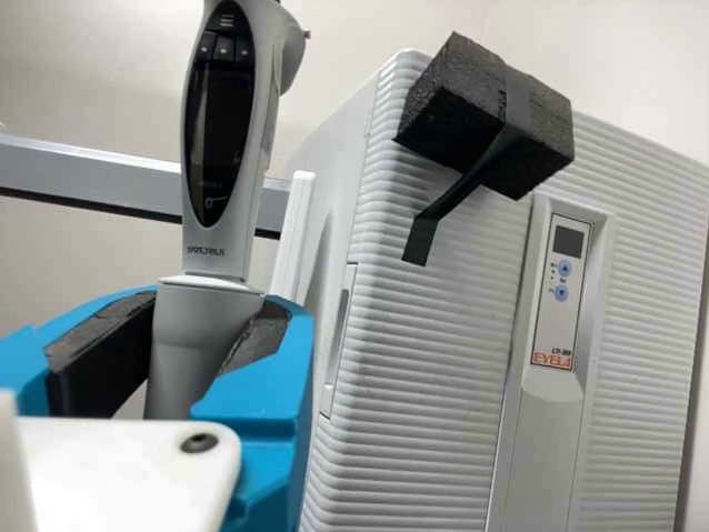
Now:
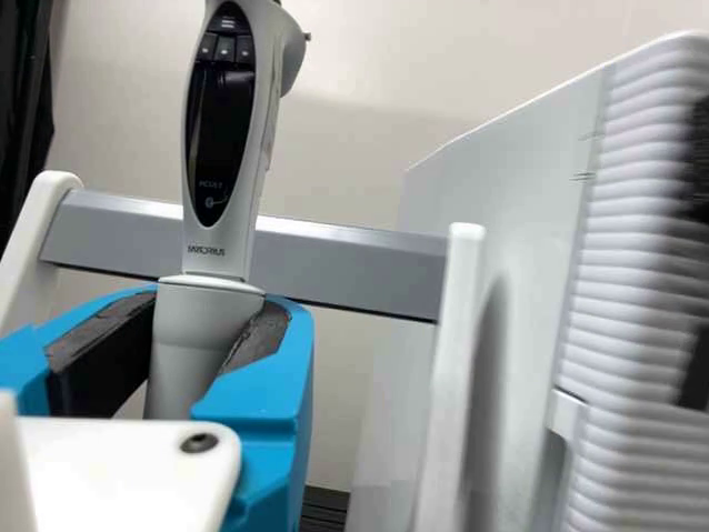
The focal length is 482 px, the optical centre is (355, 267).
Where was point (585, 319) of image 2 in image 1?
[358, 225]
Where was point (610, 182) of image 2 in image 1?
[373, 145]
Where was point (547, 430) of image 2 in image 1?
[339, 299]
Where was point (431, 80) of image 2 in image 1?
[322, 106]
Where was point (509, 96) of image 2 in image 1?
hidden
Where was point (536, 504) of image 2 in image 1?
[331, 347]
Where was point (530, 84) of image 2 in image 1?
hidden
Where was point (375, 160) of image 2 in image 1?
[272, 170]
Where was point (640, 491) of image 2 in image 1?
[380, 318]
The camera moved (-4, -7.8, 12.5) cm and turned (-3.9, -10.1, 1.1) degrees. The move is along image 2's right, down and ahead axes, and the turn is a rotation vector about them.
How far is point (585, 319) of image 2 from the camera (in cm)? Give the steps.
In image 1: (358, 225)
Lens distortion: small
Corrected for the turn = (358, 225) rotated by (3.9, 10.1, -1.1) degrees = (443, 190)
Disparity in x = 443 - 585 = -142 px
Pixels from centre = 443 - 355 = 88 px
Depth = (focal length * move right - pixels from centre * move ahead) / disparity = (482 * (-4) - 88 * 12.5) / (-142) = (-1928 - 1100) / (-142) = -3028 / (-142) = 21.3 cm
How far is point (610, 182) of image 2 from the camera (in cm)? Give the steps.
In image 1: (373, 145)
Lens distortion: small
Corrected for the turn = (373, 145) rotated by (3.9, 10.1, -1.1) degrees = (458, 105)
Disparity in x = 458 - 610 = -152 px
Pixels from centre = 458 - 355 = 103 px
Depth = (focal length * move right - pixels from centre * move ahead) / disparity = (482 * (-4) - 103 * 12.5) / (-152) = (-1928 - 1287.5) / (-152) = -3215.5 / (-152) = 21.2 cm
